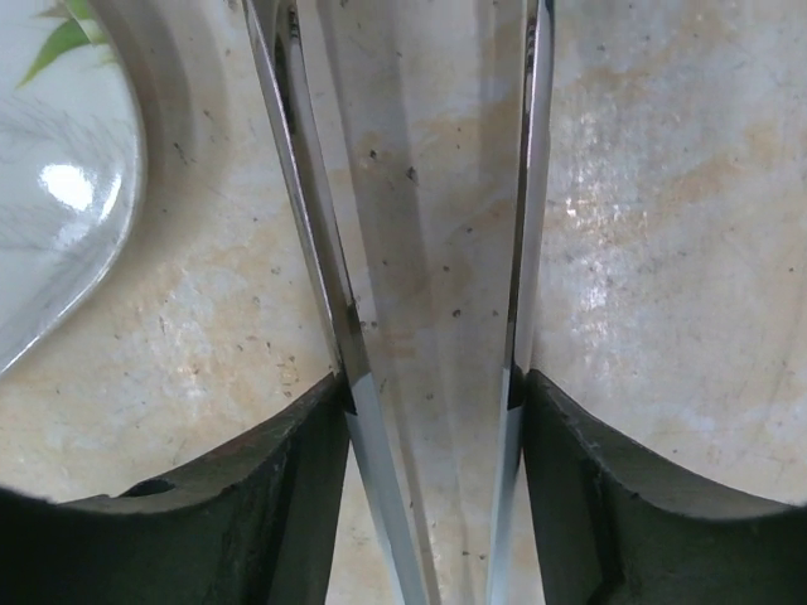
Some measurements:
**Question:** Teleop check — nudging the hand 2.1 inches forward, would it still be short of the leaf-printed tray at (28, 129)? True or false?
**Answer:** False.

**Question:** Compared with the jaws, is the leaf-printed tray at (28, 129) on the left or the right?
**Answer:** The answer is left.

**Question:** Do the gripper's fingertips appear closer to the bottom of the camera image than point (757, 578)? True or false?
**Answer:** False.

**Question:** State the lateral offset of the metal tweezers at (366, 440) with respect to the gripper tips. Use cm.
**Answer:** Roughly 2 centimeters to the left.

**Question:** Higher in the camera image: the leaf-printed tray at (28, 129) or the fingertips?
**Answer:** The leaf-printed tray at (28, 129) is higher in the camera image.

